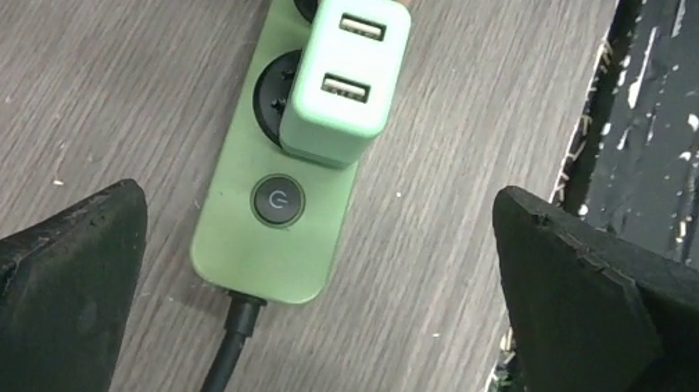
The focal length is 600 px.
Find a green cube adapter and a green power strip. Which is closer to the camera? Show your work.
Green cube adapter: pixel (351, 61), depth ≈ 15.7 cm
Green power strip: pixel (278, 197), depth ≈ 19.3 cm
Depths: 15.7 < 19.3
Answer: green cube adapter
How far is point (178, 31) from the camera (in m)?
0.234
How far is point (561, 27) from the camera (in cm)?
25.8
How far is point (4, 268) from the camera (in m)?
0.089
